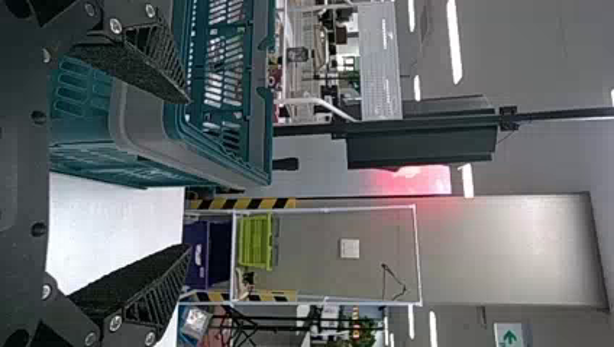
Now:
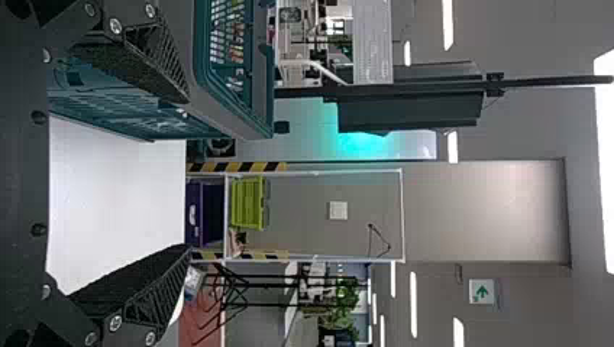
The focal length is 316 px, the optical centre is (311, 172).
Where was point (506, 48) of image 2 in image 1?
[516, 81]
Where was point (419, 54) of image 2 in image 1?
[429, 88]
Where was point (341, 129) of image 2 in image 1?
[350, 165]
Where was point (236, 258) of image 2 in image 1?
[244, 300]
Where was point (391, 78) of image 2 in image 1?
[400, 114]
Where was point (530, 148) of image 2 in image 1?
[550, 181]
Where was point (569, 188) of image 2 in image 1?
[598, 225]
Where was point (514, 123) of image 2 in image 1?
[531, 156]
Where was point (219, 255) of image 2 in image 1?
[225, 295]
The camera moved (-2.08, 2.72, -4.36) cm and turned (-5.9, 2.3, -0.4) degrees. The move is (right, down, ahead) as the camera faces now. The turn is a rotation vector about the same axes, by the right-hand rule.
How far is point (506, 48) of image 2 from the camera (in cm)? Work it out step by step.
Same point in image 1: (516, 81)
Lens distortion: small
Corrected for the turn = (516, 81) rotated by (5.9, -2.3, 0.4) degrees = (506, 49)
Parallax in y = 49 − 48 = 1 px, too small to triangulate
Depth by eye ≈ 292.4 cm
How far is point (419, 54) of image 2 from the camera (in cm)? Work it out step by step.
Same point in image 1: (429, 88)
Lens distortion: small
Corrected for the turn = (429, 88) rotated by (5.9, -2.3, 0.4) degrees = (419, 54)
Parallax in x = 419 − 419 = 0 px, too small to triangulate
Depth by eye ≈ 559.5 cm
